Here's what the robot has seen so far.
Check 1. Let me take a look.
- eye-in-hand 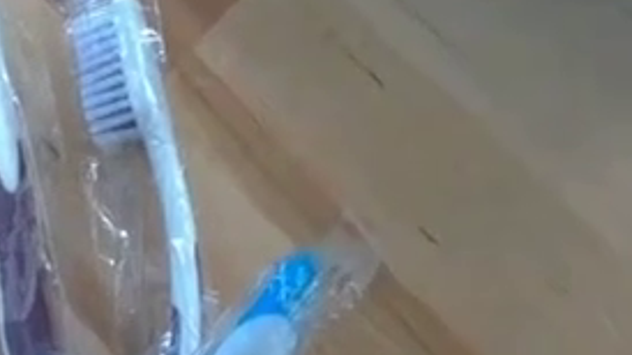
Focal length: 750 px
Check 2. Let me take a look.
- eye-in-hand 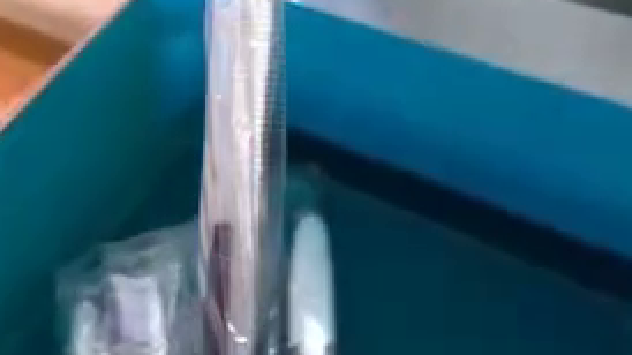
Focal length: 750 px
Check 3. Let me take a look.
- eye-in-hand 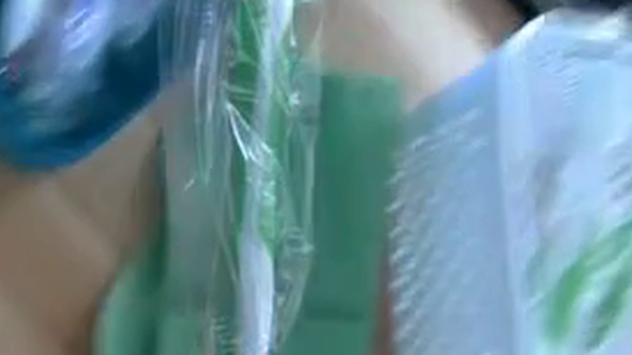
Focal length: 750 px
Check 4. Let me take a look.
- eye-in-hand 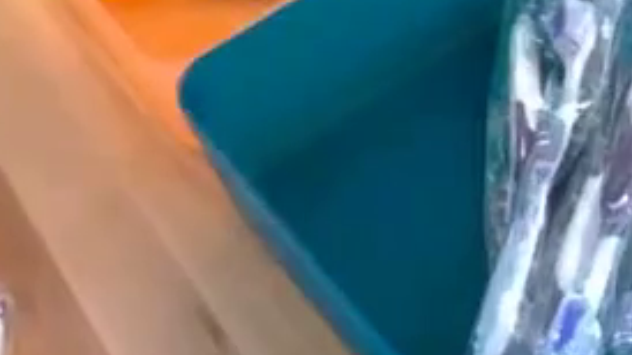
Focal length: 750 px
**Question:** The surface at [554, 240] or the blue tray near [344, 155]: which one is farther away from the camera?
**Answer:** the blue tray near [344, 155]

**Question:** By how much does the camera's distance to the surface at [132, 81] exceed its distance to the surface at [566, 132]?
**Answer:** approx. 67 mm

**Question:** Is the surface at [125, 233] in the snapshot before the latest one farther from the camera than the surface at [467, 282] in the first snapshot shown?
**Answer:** yes

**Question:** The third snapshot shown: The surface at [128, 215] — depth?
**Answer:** approx. 280 mm

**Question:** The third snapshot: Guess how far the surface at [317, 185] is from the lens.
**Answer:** approx. 313 mm

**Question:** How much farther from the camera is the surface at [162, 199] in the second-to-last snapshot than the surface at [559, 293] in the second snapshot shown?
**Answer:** 46 mm

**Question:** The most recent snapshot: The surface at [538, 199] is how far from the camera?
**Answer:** approx. 277 mm

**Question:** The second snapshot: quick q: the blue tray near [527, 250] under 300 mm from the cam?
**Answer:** yes

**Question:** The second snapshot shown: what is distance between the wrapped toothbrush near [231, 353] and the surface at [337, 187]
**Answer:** approx. 167 mm

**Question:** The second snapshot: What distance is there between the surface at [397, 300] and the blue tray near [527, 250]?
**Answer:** approx. 43 mm

